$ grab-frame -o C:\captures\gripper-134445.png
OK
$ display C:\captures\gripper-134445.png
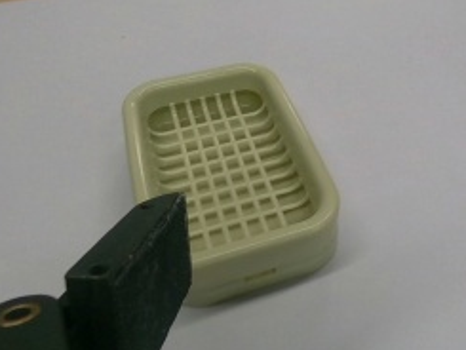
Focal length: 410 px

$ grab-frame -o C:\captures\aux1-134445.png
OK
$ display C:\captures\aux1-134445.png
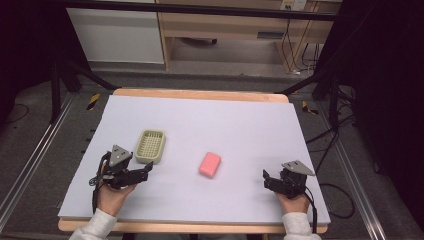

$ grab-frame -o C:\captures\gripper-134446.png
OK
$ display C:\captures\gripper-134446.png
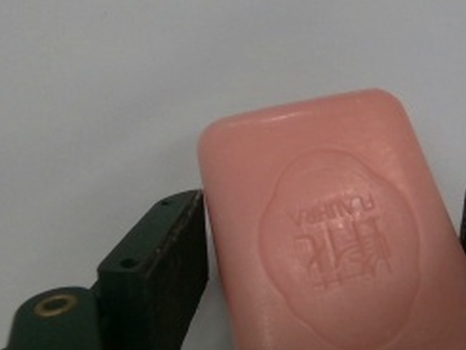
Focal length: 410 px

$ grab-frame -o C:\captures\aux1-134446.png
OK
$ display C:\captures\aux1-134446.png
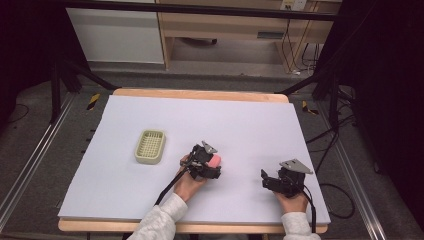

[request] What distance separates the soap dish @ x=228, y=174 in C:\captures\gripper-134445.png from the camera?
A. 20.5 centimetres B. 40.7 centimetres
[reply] A
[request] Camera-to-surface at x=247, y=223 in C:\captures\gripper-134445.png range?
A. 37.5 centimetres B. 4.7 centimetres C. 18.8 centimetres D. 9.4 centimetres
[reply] C
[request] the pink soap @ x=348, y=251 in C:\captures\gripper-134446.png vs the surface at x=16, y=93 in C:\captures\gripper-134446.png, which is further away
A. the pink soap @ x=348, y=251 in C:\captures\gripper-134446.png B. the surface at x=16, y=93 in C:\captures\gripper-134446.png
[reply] B
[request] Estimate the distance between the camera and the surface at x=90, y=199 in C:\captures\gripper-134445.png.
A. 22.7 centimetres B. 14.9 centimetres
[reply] A
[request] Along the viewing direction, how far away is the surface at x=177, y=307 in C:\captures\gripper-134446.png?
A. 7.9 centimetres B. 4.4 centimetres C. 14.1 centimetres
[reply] A
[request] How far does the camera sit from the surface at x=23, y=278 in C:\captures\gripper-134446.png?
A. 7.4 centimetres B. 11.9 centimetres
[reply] B
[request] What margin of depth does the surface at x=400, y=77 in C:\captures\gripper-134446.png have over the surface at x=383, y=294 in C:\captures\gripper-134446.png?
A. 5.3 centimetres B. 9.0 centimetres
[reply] A
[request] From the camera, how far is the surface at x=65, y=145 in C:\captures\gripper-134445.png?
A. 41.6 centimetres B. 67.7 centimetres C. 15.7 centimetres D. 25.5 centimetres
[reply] D
